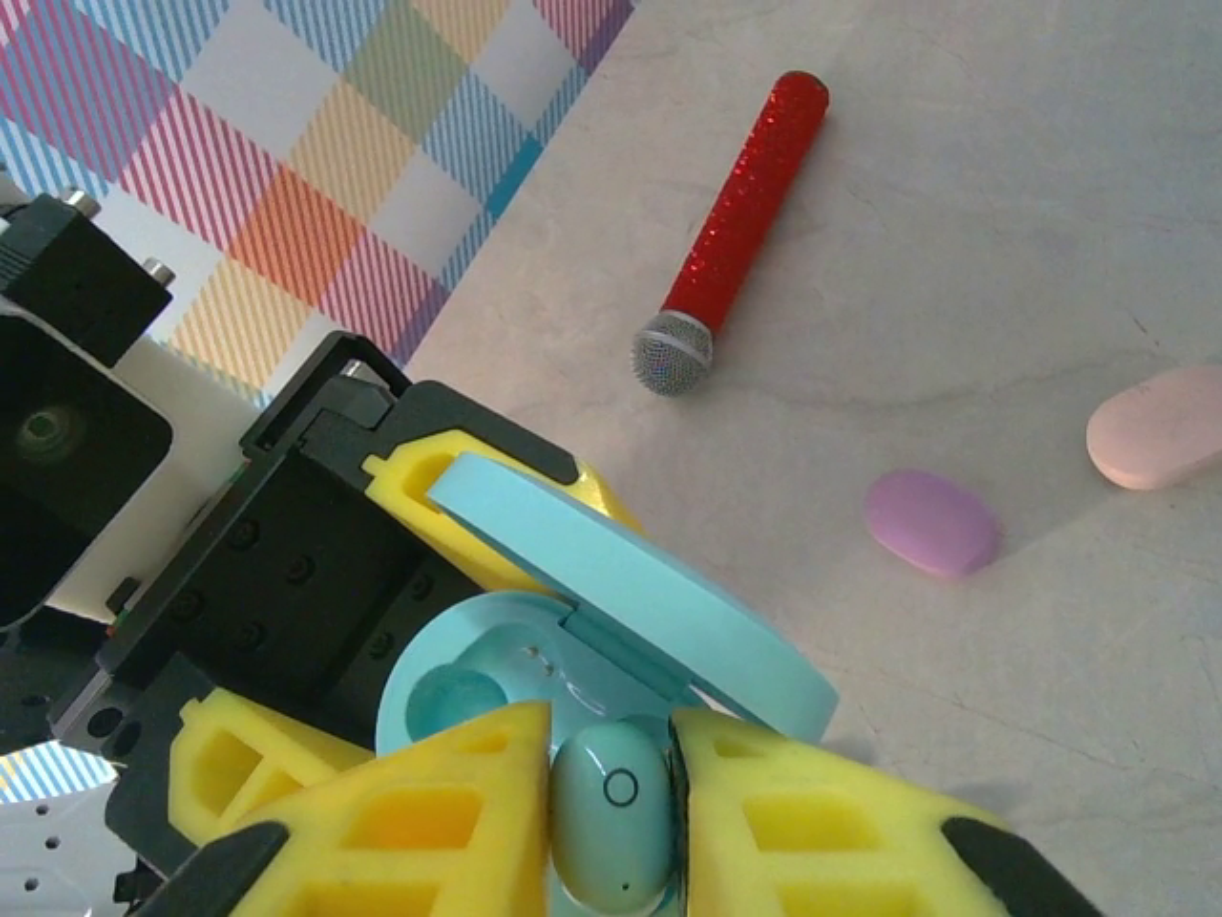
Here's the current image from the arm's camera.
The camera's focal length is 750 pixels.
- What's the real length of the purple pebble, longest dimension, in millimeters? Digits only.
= 60
